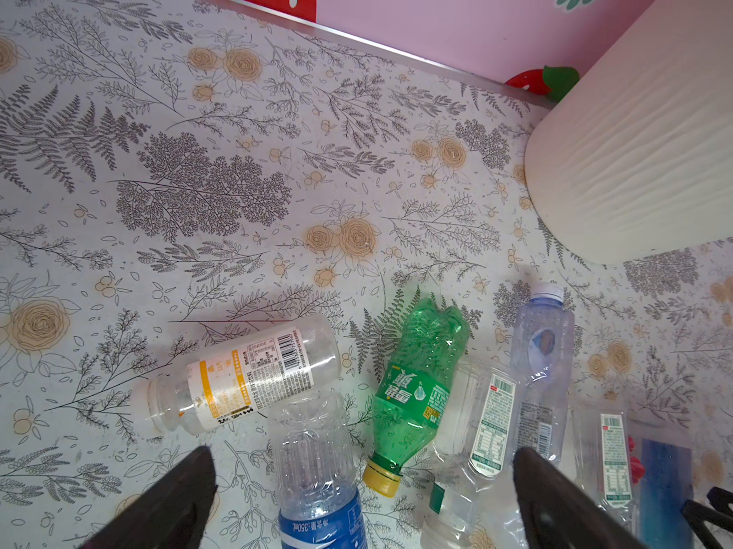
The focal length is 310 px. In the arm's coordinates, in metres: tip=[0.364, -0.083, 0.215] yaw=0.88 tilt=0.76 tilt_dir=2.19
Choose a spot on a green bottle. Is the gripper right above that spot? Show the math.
Green bottle: at (411, 395)
Spot straight below the gripper: (315, 414)
Gap right in the image: about 0.078 m
Gap up in the image: about 0.011 m
Image right, in the arm's axes = (cos(yaw), sin(yaw)) = (cos(0.88), sin(0.88)) = (0.637, 0.771)
Image up, in the arm's axes = (-sin(yaw), cos(yaw)) = (-0.771, 0.637)
Move = gap right * image right + gap up * image up = 0.078 * (0.637, 0.771) + 0.011 * (-0.771, 0.637) = (0.041, 0.067) m
Target = tip + move = (0.364, -0.083) + (0.041, 0.067) = (0.405, -0.016) m
Distance to move = sqrt(0.041^2 + 0.067^2) = 0.079 m
Lined up (within 0.02 m)? 0.079 >= 0.02, so no
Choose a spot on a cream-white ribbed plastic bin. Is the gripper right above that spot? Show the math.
Cream-white ribbed plastic bin: at (674, 153)
Spot straight below the gripper: (315, 414)
Gap right in the image: about 0.289 m
Gap up in the image: about 0.198 m
Image right, in the arm's axes = (cos(yaw), sin(yaw)) = (cos(0.88), sin(0.88)) = (0.637, 0.771)
Image up, in the arm's axes = (-sin(yaw), cos(yaw)) = (-0.771, 0.637)
Move = gap right * image right + gap up * image up = 0.289 * (0.637, 0.771) + 0.198 * (-0.771, 0.637) = (0.031, 0.349) m
Target = tip + move = (0.364, -0.083) + (0.031, 0.349) = (0.395, 0.266) m
Distance to move = sqrt(0.031^2 + 0.349^2) = 0.350 m
Lined up (within 0.02 m)? 0.350 >= 0.02, so no
